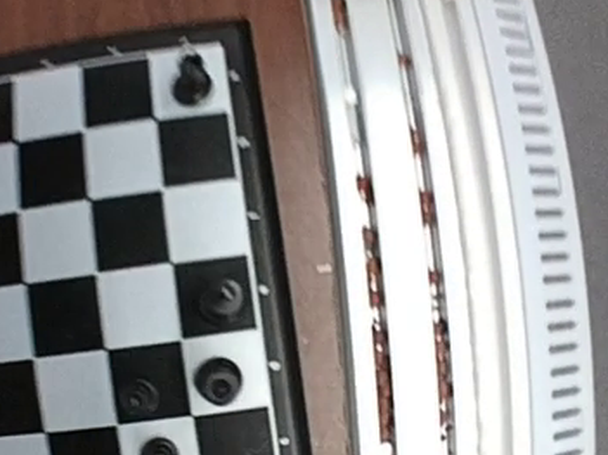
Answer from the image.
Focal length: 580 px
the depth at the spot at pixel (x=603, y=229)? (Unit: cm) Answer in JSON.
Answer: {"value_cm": 28.3}
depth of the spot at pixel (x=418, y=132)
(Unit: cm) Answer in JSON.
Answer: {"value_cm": 28.2}
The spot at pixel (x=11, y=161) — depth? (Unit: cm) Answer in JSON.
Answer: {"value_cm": 23.0}
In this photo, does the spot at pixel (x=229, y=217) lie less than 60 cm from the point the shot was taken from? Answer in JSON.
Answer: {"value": true}
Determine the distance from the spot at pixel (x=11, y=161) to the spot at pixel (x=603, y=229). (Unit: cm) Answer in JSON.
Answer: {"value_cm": 29.0}
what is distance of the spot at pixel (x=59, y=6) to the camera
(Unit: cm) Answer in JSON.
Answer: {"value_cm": 26.3}
